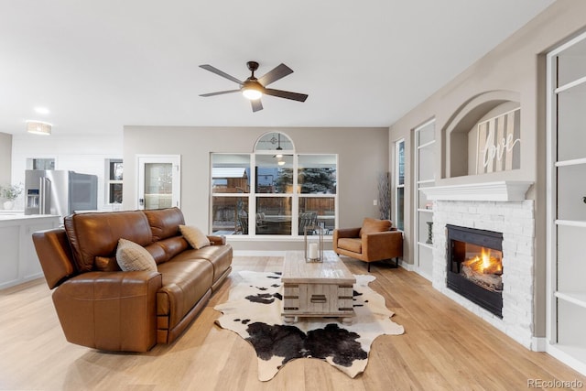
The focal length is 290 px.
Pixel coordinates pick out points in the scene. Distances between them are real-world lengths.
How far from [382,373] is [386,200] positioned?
417 cm

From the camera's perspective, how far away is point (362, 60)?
10.4 ft

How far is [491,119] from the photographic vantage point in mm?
3217

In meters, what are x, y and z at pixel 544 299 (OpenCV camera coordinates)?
(2.07, 0.86, 2.37)

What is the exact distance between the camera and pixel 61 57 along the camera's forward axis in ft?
10.2

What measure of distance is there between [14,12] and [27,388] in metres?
2.84

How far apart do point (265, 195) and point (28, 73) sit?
4099mm

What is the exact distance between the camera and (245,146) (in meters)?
6.14

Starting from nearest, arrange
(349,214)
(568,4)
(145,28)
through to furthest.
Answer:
1. (568,4)
2. (145,28)
3. (349,214)

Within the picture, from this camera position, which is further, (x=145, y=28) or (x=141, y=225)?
(x=141, y=225)

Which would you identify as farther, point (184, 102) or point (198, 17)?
point (184, 102)

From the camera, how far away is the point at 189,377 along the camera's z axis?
1972mm

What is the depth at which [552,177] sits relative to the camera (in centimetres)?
232

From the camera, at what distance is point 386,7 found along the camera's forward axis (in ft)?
7.48

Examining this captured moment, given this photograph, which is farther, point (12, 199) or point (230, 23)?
point (12, 199)

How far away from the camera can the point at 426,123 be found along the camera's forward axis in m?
4.55

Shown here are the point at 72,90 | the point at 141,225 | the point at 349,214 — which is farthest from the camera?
the point at 349,214

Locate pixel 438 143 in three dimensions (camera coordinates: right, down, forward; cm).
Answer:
(199, -72, 395)

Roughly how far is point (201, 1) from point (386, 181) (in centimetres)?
471

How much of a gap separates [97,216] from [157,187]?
12.3 ft

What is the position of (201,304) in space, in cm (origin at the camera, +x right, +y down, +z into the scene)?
(-96, 115, 305)

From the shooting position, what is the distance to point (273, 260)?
5629mm

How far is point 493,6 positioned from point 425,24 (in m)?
0.48
